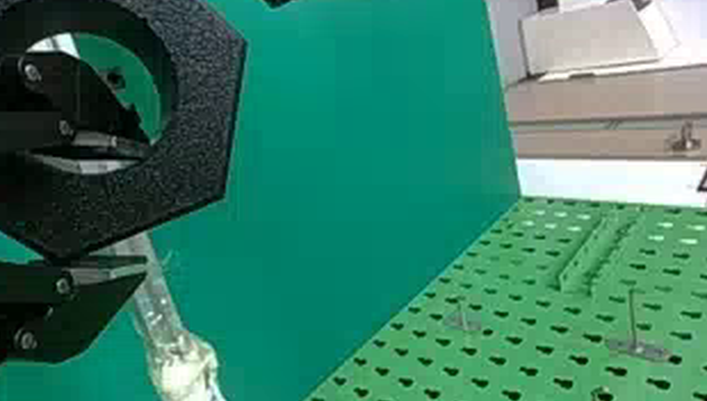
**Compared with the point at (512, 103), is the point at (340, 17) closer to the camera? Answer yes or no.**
yes

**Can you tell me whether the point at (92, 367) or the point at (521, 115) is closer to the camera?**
the point at (92, 367)

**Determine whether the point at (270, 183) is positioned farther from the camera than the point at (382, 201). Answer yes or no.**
no

